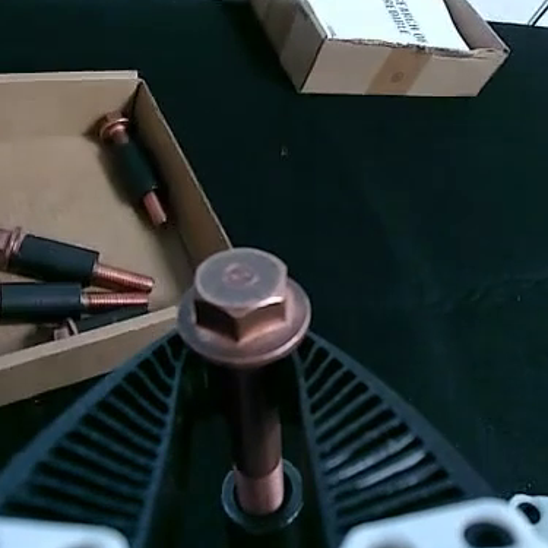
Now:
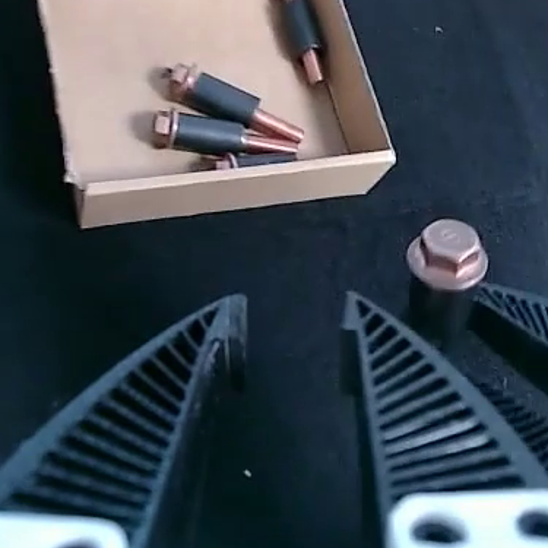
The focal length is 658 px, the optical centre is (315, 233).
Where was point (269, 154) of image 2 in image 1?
[116, 310]
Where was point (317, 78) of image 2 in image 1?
[162, 219]
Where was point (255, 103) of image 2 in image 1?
[93, 257]
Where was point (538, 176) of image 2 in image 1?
[409, 280]
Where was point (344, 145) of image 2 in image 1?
hidden
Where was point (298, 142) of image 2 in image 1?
[149, 291]
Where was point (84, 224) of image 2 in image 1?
out of view
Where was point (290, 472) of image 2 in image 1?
out of view
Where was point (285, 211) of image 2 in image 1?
hidden
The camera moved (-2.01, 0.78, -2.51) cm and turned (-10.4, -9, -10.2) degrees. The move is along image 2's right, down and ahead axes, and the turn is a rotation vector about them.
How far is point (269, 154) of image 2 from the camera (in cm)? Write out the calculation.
Same point in image 1: (116, 310)
Lens distortion: small
Corrected for the turn = (116, 310) rotated by (10.4, 9, 10.2) degrees = (225, 164)
Shift in x = 225 − 269 = -44 px
Pixels from centre = 225 − 315 = -90 px
Depth = (focal length × move right − pixels from centre × move ahead) ÷ shift = (658 × (-2.01) − (-90) × (-2.51)) ÷ (-44) = (-1322.58 − 225.9) ÷ (-44) = -1548.48 ÷ (-44) = 35.2 cm
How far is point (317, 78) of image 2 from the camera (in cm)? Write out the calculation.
Same point in image 1: (162, 219)
Lens distortion: small
Corrected for the turn = (162, 219) rotated by (10.4, 9, 10.2) degrees = (281, 82)
Shift in x = 281 − 317 = -36 px
Pixels from centre = 281 − 315 = -34 px
Depth = (focal length × move right − pixels from centre × move ahead) ÷ shift = (658 × (-2.01) − (-34) × (-2.51)) ÷ (-36) = (-1322.58 − 85.34) ÷ (-36) = -1407.92 ÷ (-36) = 39.1 cm
